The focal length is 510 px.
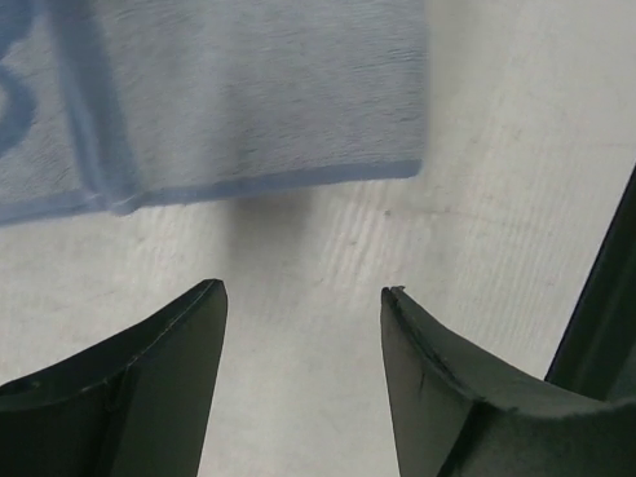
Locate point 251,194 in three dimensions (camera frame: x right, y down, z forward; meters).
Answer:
(-0.029, -0.019, 0.220)

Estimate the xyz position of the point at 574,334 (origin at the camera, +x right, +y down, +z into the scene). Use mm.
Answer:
(129, 48, 254)

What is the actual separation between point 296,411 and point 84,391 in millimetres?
192

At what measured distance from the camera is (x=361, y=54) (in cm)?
20.8

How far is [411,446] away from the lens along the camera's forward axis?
102 mm

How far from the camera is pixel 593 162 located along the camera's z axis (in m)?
0.230

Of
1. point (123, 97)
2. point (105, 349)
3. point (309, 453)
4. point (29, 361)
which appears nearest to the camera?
point (105, 349)

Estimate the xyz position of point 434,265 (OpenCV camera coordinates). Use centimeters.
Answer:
(5.4, 1.3, 23.7)

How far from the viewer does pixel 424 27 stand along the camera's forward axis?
0.681 feet

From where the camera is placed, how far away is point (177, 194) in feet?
0.710

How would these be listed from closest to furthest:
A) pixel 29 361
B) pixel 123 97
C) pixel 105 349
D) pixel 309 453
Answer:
pixel 105 349, pixel 123 97, pixel 29 361, pixel 309 453

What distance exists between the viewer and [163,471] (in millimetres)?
97

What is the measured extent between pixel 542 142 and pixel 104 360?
20.5cm

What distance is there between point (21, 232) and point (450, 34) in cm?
19.9

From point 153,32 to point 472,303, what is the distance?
184mm

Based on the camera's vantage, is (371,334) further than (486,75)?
Yes

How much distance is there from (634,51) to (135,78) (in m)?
0.212

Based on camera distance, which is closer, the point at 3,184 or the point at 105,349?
the point at 105,349

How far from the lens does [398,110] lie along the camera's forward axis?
0.216 meters

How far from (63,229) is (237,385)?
106mm

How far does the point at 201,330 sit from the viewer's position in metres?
0.125

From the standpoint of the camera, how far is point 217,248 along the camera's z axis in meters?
0.225
